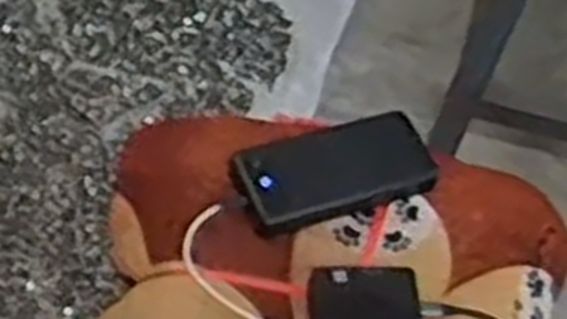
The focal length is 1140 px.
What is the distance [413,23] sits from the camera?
1631mm

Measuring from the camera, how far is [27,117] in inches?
57.87

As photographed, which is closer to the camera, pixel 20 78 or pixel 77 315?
pixel 77 315

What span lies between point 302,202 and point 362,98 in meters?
0.679

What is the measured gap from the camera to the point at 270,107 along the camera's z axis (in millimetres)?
1516

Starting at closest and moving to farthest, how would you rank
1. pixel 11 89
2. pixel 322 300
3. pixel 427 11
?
pixel 322 300, pixel 11 89, pixel 427 11

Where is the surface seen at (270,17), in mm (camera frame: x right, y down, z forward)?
(-19, -200, 1617)

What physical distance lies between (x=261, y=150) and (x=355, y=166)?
77 millimetres

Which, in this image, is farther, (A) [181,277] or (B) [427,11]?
(B) [427,11]

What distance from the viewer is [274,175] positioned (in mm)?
885

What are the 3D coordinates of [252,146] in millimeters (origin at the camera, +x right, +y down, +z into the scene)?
(-25, -11, 914)

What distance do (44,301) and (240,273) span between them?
51.2cm

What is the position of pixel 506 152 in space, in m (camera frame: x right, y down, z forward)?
(0.296, -0.010, 1.540)

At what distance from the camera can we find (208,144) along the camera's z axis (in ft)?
3.024

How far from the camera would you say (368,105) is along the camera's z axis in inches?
60.56

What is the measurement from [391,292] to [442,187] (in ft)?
0.424

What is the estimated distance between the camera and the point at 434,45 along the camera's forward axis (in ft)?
5.251

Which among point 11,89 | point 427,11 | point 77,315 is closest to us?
point 77,315

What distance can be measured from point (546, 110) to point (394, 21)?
34.8cm

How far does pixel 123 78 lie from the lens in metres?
1.520

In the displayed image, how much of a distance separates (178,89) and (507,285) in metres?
0.743

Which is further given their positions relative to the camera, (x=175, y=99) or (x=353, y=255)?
(x=175, y=99)

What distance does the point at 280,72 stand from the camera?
155.3 cm
